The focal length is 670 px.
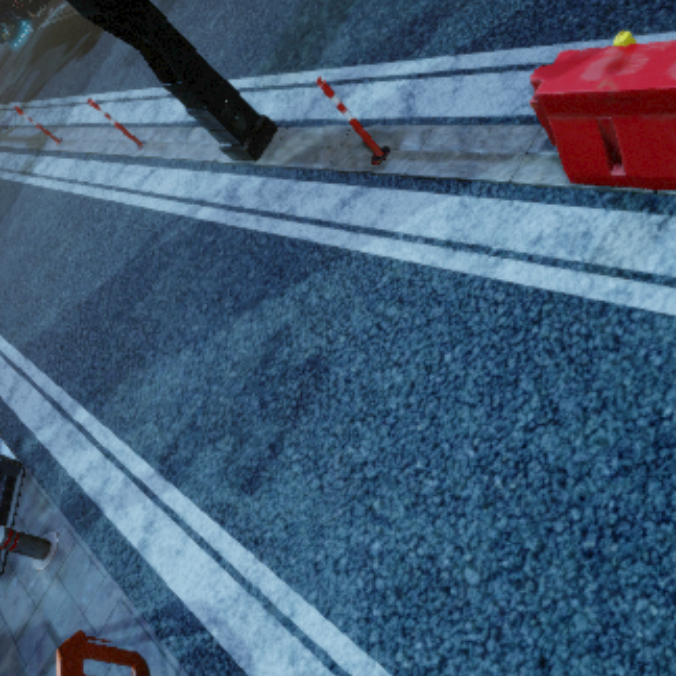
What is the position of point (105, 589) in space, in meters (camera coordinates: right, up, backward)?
(-2.27, -2.49, -6.31)

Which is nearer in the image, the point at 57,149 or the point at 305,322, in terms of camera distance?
the point at 305,322

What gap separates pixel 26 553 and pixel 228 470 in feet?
9.42

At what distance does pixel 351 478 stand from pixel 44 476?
495cm

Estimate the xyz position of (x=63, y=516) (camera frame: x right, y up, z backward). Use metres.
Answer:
(-3.11, -2.07, -7.49)

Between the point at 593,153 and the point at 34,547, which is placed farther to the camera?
the point at 34,547

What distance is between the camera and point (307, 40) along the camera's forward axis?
9.46 metres

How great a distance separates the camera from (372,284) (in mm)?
6070

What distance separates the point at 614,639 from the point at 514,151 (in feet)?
13.0

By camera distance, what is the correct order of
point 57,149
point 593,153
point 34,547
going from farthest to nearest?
1. point 57,149
2. point 34,547
3. point 593,153

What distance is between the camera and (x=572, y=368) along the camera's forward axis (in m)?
4.32

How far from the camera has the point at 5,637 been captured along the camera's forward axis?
23.0ft

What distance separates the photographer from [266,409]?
613cm

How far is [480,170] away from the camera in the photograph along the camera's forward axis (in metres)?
5.89

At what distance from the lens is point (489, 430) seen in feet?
14.7

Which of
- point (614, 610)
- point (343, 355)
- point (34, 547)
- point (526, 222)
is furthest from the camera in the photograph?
point (34, 547)

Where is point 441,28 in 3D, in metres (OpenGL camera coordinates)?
(1.10, 3.12, -7.48)

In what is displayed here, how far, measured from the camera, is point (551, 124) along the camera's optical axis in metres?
4.82

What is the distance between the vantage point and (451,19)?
7.43 m

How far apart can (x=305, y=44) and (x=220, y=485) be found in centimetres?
616

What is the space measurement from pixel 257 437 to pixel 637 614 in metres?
3.62

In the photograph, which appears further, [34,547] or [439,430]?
[34,547]

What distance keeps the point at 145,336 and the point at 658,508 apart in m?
6.40
